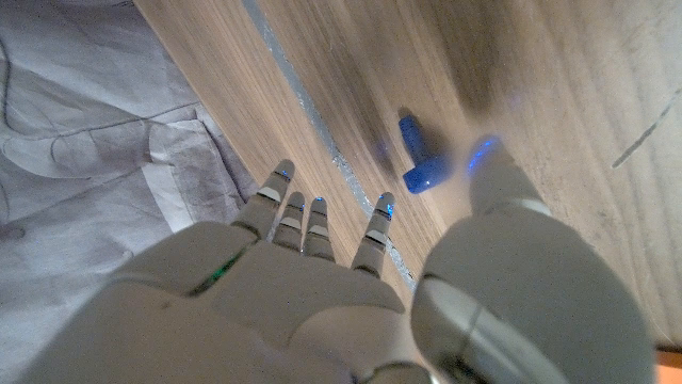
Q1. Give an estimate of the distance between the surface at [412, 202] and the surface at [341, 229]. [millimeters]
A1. The direct distance between the surface at [412, 202] and the surface at [341, 229] works out to 136 mm.

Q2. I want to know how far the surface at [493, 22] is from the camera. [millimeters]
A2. From the lens, the surface at [493, 22] is about 118 mm away.

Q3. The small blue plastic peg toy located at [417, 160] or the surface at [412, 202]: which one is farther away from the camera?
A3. Comparing the surface at [412, 202] and the small blue plastic peg toy located at [417, 160], the more distant object is the surface at [412, 202].

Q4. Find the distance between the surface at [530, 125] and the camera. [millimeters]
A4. The camera is separated from the surface at [530, 125] by 131 mm.

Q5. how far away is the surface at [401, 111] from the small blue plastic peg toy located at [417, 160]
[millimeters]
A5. The 3D distance between the small blue plastic peg toy located at [417, 160] and the surface at [401, 111] comes to 37 mm.

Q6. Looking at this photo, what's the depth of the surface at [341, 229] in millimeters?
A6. The estimated depth of the surface at [341, 229] from the camera is 330 mm.

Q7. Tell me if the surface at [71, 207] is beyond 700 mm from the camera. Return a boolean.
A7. false

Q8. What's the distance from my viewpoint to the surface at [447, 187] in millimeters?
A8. From the lens, the surface at [447, 187] is about 185 mm away.

